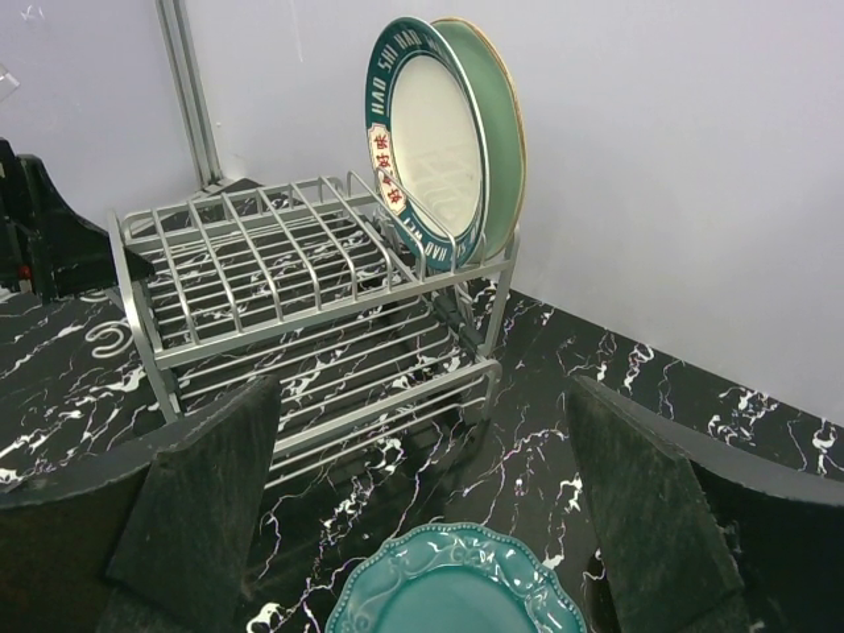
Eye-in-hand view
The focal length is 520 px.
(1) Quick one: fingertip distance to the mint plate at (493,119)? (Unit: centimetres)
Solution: 26.4
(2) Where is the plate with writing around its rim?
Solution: It is standing upright in the wire rack, next to a green plate.
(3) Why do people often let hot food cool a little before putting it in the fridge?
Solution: Very hot food can warm up the fridge and the other food stored inside it.
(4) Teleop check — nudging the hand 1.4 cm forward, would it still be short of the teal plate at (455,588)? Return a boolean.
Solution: True
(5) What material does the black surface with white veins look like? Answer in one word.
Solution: Marble
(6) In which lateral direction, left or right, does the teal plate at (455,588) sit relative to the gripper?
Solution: right
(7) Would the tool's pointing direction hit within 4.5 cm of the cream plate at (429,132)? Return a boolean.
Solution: False
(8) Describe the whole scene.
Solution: A silver wire dish rack stands on a dark, white-veined surface in front of a pale wall, with two plates upright at one end of it. Another plate with a decorated, scalloped rim lies in the foreground between two dark gripper fingers. Part of a black device can be seen at the left edge.
